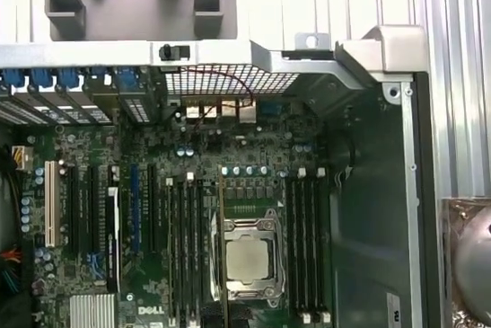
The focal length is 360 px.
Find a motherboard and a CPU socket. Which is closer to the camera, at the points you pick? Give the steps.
Motherboard: pixel (123, 216), depth: about 30.5 cm
CPU socket: pixel (254, 249), depth: about 36.6 cm
Depths: 30.5 < 36.6
Answer: motherboard
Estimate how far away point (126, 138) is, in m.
0.324
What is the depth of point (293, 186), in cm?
37.5
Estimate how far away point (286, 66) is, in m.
0.246
